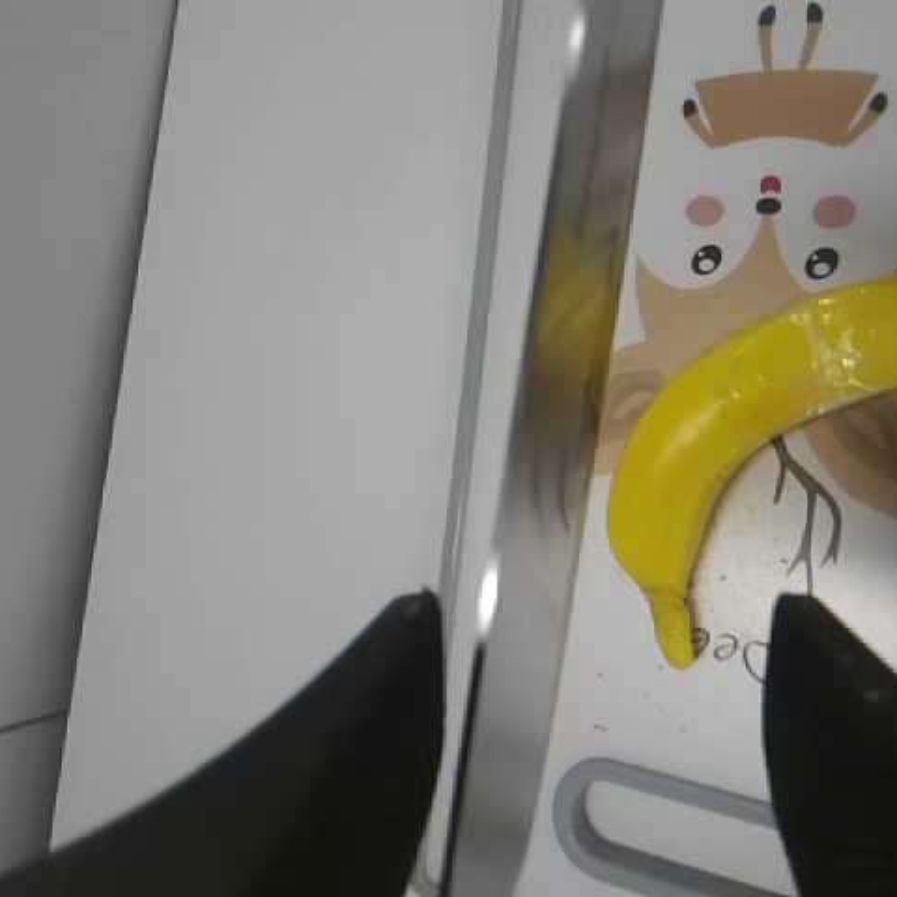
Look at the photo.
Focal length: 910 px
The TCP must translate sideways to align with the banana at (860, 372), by 0.077 m right.
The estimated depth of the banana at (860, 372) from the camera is 0.265 m.
